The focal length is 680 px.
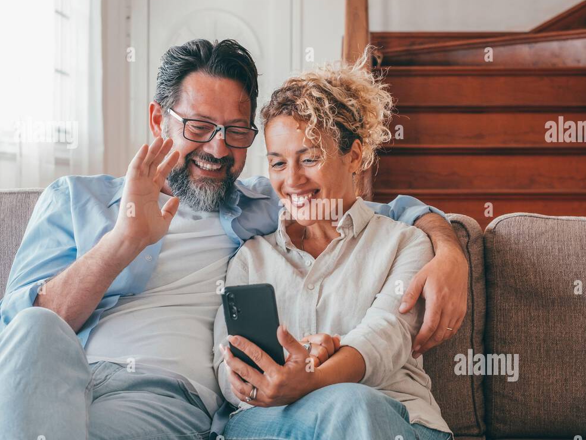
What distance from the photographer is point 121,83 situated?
4.59 meters

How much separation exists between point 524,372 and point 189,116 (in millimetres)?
902

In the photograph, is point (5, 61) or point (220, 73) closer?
point (220, 73)

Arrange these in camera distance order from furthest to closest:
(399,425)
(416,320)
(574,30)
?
(574,30) > (416,320) > (399,425)

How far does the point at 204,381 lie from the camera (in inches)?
49.4

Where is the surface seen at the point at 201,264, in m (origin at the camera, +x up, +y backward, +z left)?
(-0.09, -1.41, 0.19)

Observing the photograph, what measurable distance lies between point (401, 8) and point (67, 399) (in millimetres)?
4256

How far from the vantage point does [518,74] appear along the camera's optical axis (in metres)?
3.38

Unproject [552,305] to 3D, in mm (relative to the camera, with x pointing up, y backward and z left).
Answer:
(-180, -1411, -549)

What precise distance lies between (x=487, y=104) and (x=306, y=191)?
2.23 metres

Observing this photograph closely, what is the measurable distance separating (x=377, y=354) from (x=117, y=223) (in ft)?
1.70

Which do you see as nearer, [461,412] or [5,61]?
[461,412]

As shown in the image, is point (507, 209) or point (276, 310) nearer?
point (276, 310)

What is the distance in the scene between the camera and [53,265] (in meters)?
1.33

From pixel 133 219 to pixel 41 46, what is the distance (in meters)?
2.80

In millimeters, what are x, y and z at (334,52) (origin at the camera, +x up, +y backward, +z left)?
(1132, -4605, -279)

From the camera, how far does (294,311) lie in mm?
1253

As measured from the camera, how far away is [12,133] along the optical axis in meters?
3.43

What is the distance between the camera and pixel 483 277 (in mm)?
1471

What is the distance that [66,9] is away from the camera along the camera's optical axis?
3964 millimetres

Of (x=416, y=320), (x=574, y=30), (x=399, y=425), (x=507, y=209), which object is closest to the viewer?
(x=399, y=425)

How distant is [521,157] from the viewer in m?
3.08

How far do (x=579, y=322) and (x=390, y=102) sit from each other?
2.06 feet
